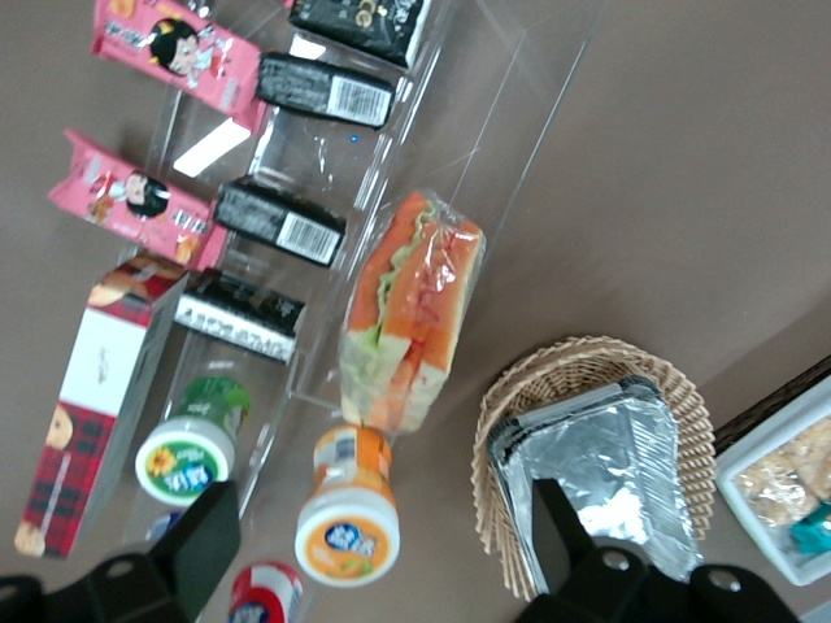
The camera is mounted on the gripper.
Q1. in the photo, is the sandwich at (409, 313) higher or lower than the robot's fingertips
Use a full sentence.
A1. The sandwich at (409, 313) is higher in the photo.

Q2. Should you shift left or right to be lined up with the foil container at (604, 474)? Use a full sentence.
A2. To reach the foil container at (604, 474), the hand has to go right.

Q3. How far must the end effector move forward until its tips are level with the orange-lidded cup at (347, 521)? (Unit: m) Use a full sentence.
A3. Moving straight along its axis, the tool tip reaches the level of the orange-lidded cup at (347, 521) after 0.09 m.

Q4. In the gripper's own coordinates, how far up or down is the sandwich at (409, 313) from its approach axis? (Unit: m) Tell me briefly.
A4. Go 0.05 m up.

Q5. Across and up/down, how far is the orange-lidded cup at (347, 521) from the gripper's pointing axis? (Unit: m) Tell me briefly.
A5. It's 0.03 m to the left and 0.07 m down.

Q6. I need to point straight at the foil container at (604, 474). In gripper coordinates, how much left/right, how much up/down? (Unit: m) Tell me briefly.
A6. You'd move 0.19 m to the right and 0.15 m down.

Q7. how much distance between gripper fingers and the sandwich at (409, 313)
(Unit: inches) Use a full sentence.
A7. Distance from the claw tips to the sandwich at (409, 313) is estimated at 3 in.

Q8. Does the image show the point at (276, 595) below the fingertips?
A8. Yes.

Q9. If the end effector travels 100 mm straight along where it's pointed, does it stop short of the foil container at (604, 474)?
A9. Yes.

